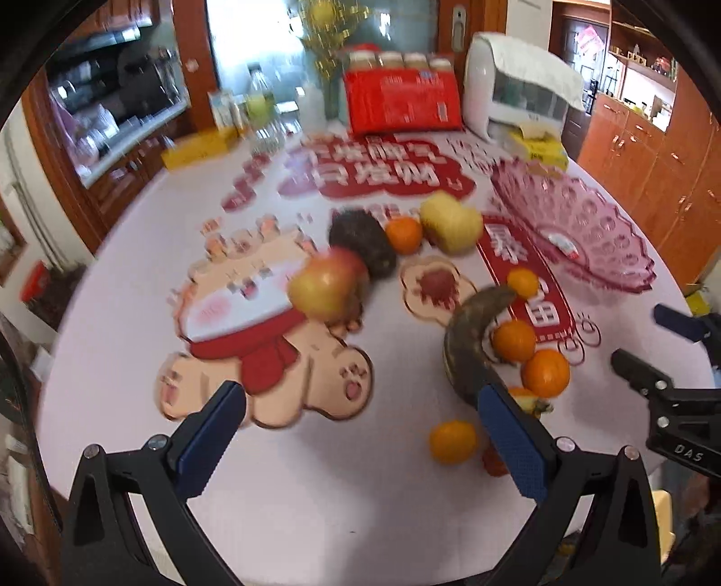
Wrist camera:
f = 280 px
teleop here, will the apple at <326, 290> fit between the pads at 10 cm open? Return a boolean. True
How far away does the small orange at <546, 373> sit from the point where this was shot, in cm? I'd estimate 18.2 cm.
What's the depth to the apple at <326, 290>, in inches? It's roughly 8.2 in from the lens.
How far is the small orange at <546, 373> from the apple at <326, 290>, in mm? 190 mm
